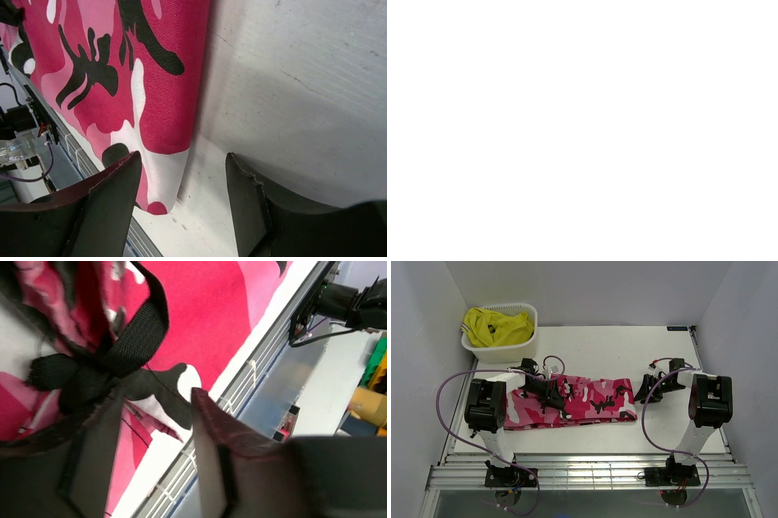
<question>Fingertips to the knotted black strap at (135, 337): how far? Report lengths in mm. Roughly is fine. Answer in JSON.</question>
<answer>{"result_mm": 39}</answer>
